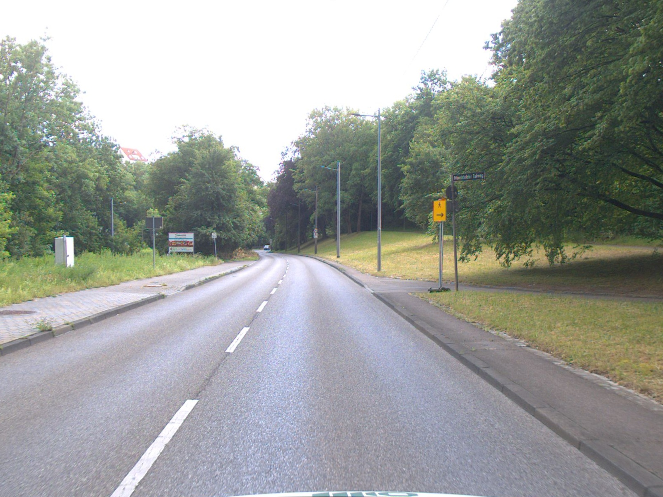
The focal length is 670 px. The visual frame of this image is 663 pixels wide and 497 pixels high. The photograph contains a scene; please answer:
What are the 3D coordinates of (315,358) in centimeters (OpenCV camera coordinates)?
(-21, 146, 931)

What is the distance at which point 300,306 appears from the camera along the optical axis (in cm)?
1769

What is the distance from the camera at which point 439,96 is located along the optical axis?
23869 millimetres

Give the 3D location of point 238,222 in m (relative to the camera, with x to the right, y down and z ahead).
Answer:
(-10.20, -2.75, 73.55)

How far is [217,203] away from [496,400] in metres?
67.5

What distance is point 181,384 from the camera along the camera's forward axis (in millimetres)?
7588

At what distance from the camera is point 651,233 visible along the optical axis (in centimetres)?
2488

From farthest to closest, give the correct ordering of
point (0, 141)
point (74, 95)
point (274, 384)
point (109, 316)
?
point (74, 95) > point (0, 141) > point (109, 316) > point (274, 384)

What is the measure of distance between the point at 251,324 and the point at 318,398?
6622mm

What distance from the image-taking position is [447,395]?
6.99 meters

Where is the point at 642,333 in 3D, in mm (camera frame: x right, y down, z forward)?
(4238, 1107, 9132)

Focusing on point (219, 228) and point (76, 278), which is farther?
point (219, 228)

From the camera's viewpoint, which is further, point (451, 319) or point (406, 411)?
point (451, 319)

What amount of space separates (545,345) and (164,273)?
26995mm

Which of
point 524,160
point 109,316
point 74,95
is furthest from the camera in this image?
point 74,95

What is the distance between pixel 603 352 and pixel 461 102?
54.7ft

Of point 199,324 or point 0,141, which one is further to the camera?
point 0,141

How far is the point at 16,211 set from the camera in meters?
55.2

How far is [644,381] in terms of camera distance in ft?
22.3

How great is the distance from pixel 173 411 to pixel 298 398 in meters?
1.31

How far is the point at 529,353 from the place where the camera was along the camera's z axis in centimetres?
903

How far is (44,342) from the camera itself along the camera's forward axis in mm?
11062

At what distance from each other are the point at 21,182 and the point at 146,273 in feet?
94.2
